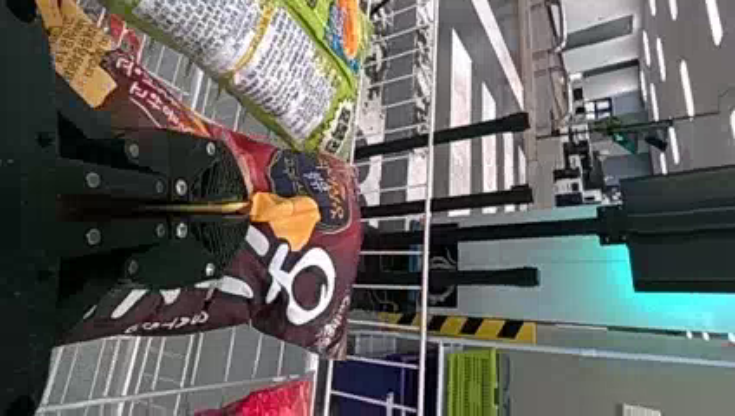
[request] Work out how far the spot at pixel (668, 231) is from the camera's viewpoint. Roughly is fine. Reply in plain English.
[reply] Somewhere near 972 mm.
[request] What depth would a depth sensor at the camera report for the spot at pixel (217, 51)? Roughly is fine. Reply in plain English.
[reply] About 197 mm.
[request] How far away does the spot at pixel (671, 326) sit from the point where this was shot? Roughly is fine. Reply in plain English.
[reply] Approximately 1483 mm.
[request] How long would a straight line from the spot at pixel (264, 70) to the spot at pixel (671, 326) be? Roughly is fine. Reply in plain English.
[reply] Roughly 1864 mm.
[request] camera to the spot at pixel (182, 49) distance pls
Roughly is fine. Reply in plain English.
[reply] Approximately 195 mm.
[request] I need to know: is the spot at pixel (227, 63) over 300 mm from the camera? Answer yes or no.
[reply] No
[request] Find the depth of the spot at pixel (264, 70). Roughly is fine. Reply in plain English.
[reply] Somewhere near 217 mm.
